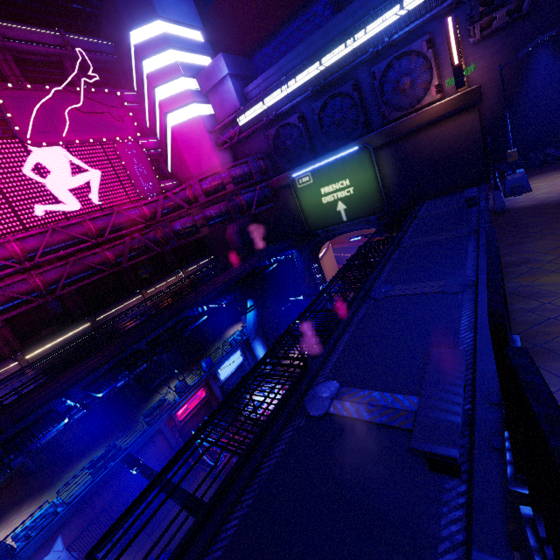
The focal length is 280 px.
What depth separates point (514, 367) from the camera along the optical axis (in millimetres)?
1706

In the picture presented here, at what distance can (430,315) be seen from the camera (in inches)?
297

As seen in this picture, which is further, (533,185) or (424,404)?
(533,185)

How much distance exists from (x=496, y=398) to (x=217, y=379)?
25.8 m

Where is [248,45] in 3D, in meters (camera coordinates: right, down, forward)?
(-3.51, -26.54, 31.62)

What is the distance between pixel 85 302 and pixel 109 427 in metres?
11.2

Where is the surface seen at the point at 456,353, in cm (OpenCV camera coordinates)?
(319, 134, 506)

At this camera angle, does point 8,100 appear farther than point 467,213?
Yes

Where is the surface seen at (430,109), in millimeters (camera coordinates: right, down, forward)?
(9905, -11169, 18375)

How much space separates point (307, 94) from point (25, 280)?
25471 millimetres

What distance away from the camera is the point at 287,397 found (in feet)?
20.9

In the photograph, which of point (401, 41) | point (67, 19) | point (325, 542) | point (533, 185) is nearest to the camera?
point (325, 542)

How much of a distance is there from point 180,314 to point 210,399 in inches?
511

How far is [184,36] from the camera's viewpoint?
94.2 feet

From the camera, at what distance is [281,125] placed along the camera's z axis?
26844mm

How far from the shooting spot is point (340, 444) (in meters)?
5.00

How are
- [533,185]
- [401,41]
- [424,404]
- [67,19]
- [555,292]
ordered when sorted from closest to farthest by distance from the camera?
[424,404] → [555,292] → [533,185] → [401,41] → [67,19]

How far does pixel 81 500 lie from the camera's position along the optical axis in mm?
17844

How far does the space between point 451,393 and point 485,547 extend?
1793mm

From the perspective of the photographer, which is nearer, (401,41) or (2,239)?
(2,239)

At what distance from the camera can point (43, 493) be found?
65.2ft

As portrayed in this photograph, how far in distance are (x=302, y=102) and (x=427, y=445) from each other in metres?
28.6

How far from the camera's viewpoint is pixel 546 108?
17953mm
